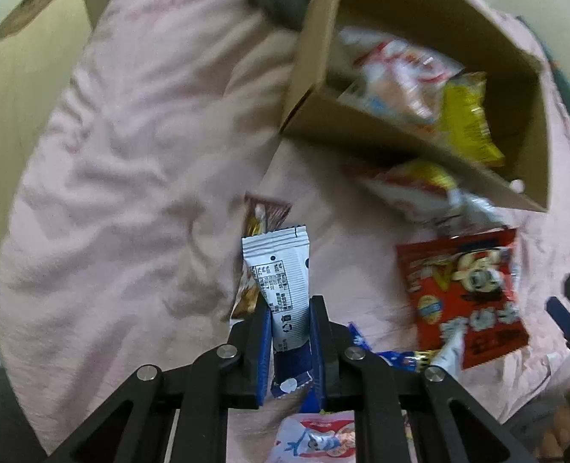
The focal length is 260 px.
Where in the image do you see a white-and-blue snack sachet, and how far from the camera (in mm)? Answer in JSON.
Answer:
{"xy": [281, 286], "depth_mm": 107}

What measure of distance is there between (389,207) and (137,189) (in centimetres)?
18.9

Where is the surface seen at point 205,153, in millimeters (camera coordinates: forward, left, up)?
(167, 54, 53)

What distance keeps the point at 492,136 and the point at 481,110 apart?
0.376 ft

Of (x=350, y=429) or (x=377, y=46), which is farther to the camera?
(x=377, y=46)

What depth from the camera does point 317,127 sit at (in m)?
0.17

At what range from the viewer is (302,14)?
213mm

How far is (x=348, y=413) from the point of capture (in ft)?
0.40

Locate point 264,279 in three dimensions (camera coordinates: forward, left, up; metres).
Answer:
(0.106, 0.008, -0.020)

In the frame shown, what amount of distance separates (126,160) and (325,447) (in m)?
0.23

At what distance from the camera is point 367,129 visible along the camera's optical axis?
14.7 centimetres

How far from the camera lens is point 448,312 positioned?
0.16 meters

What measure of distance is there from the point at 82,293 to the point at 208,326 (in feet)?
0.28

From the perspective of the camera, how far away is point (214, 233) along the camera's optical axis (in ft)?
0.53

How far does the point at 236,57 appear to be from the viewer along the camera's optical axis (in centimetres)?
20.3

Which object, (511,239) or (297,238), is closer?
(297,238)

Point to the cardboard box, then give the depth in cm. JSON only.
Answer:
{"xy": [373, 133], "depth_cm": 15.1}

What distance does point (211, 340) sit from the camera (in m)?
0.15

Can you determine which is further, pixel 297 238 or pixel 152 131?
pixel 152 131
